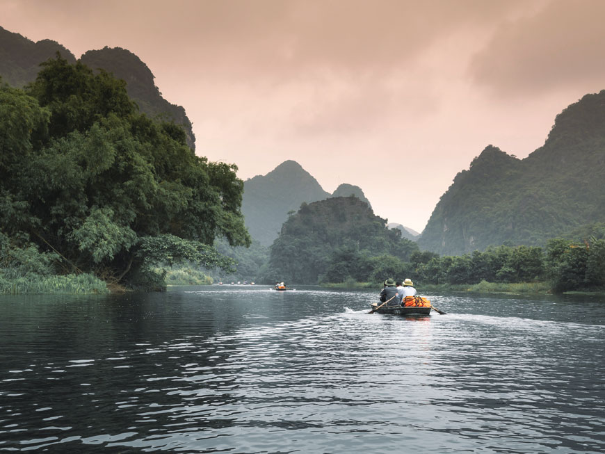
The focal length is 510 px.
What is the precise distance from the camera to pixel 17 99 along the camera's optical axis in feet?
111

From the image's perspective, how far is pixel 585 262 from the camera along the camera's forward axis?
5725cm

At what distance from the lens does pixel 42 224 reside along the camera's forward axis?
39.9 m

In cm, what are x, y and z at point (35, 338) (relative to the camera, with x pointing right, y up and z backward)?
(-750, -312, -1430)

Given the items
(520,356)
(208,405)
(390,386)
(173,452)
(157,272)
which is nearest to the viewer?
(173,452)

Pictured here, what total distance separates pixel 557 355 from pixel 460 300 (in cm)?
3347

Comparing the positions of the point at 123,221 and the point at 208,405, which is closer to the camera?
the point at 208,405

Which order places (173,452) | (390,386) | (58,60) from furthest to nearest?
(58,60), (390,386), (173,452)

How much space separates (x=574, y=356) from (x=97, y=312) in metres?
19.2

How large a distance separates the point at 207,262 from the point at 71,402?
3642 centimetres

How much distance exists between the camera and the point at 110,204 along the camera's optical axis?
133 feet

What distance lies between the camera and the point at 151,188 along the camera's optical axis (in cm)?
3919

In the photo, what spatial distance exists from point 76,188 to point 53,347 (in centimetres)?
2799

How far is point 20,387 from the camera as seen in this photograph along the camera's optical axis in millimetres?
8406

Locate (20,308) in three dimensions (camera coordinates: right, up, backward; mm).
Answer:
(-13169, -3800, -23812)

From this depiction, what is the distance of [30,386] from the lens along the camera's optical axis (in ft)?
27.8

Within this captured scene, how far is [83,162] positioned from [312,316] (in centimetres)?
2273

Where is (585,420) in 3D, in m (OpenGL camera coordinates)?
(3.87, -2.64, -6.96)

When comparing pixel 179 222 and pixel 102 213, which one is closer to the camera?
pixel 102 213

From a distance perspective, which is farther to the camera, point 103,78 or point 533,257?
point 533,257

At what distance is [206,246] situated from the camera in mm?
44406

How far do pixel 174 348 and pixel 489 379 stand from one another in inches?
304

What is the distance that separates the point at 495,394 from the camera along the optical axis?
27.9 ft
